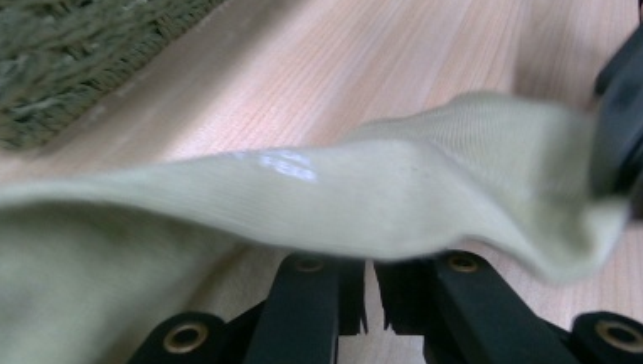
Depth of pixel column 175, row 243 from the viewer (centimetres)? Looks like 9.0 cm.
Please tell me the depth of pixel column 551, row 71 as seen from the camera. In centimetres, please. The camera is 18.5 cm from pixel column 551, row 71.
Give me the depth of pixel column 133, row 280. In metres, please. It's about 0.085 m away.
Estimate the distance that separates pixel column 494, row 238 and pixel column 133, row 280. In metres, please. ~0.099 m
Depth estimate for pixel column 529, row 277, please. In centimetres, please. Its depth is about 10.8 cm.
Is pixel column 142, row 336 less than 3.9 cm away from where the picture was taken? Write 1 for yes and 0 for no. 0
